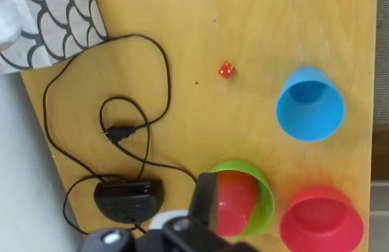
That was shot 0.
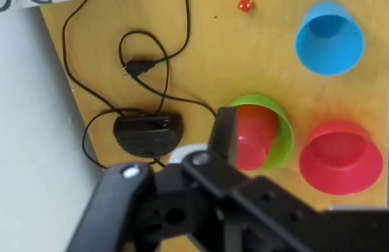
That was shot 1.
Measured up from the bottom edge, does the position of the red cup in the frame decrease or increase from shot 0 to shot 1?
Increase.
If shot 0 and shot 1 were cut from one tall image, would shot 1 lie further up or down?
Down.
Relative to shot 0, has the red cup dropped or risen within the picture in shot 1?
Risen.
